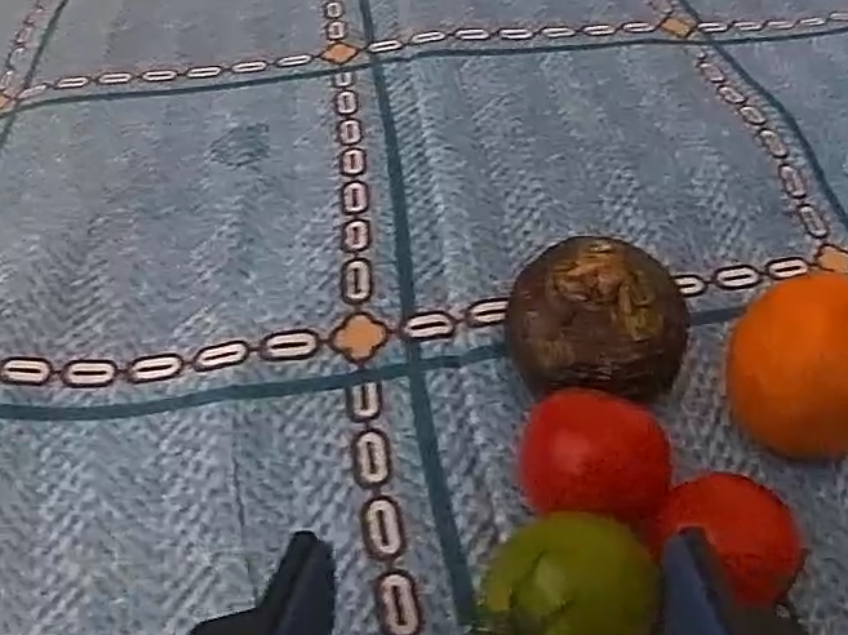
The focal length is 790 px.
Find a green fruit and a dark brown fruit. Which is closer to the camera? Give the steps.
Green fruit: pixel (567, 602), depth ≈ 11.3 cm
Dark brown fruit: pixel (595, 316), depth ≈ 15.6 cm
Comparison: 11.3 < 15.6
Closer: green fruit
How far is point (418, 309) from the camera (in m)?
0.18
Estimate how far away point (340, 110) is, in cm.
23.4
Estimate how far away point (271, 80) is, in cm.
24.4
